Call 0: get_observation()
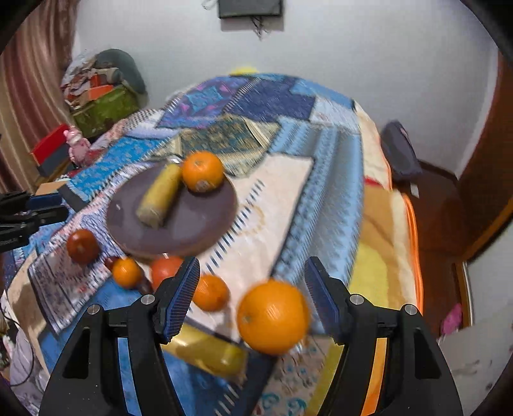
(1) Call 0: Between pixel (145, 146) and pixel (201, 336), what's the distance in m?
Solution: 0.464 m
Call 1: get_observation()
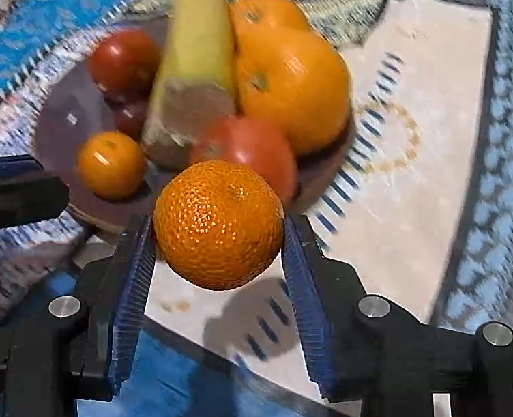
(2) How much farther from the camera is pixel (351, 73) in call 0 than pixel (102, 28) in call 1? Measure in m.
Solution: 0.627 m
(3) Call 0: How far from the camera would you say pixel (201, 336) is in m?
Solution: 0.145 m
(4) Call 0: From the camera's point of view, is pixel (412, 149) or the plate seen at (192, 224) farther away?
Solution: pixel (412, 149)
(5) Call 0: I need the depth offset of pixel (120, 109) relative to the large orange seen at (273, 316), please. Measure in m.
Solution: 1.040 m
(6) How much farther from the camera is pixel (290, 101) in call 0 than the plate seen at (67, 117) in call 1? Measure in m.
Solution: 0.211 m
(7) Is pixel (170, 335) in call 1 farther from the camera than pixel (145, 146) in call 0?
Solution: no
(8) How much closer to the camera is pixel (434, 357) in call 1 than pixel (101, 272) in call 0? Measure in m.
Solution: 0.115 m
